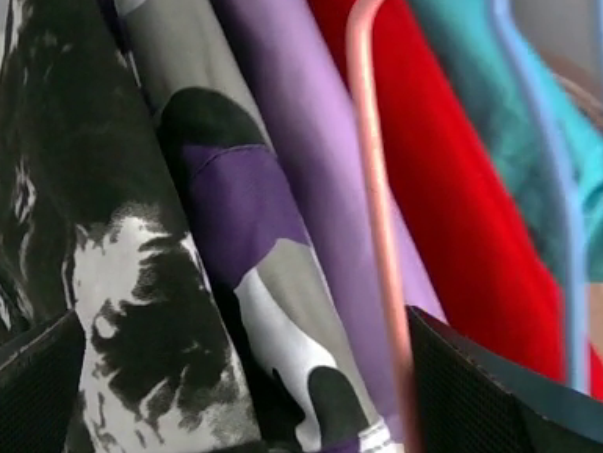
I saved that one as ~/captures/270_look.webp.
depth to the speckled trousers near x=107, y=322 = 19.9 cm
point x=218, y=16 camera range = 26.5 cm
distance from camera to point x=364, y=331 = 23.5 cm
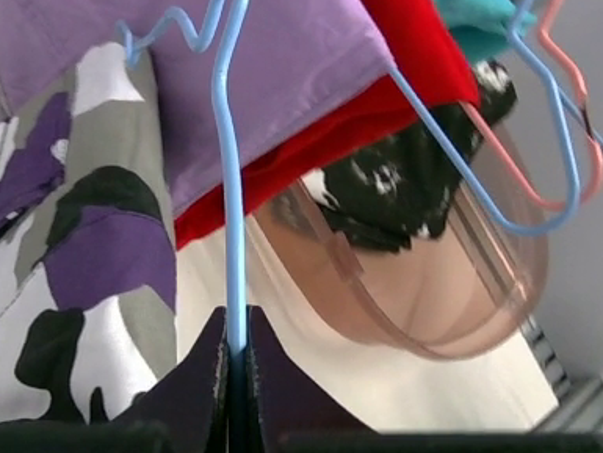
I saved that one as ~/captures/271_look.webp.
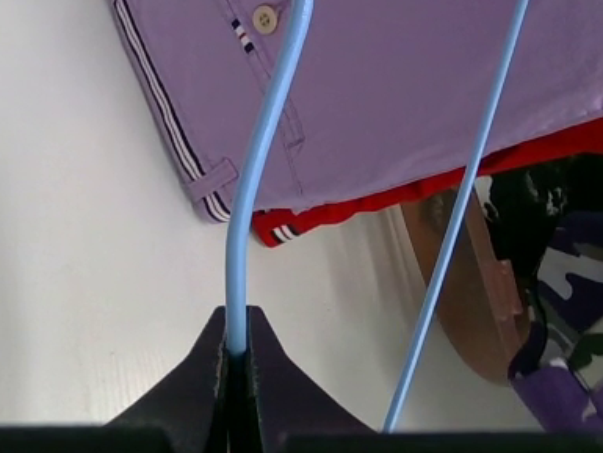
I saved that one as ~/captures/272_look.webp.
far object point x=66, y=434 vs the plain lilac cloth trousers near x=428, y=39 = the plain lilac cloth trousers near x=428, y=39
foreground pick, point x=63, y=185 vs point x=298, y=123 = point x=298, y=123
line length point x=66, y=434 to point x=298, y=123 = 29.9 cm
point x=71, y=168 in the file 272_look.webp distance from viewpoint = 38.1 cm
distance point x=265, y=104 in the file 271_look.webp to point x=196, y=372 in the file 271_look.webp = 22.0 cm
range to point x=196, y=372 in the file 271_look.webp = 10.0 cm
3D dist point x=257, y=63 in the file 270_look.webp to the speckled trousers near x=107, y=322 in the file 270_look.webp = 12.2 cm
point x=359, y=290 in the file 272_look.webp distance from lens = 48.8 cm
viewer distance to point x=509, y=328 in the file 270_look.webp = 25.3 cm
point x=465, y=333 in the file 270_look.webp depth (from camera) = 26.0 cm
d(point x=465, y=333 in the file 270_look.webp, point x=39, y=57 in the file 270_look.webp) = 20.6 cm
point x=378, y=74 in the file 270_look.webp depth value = 28.1 cm
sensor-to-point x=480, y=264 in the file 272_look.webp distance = 43.8 cm
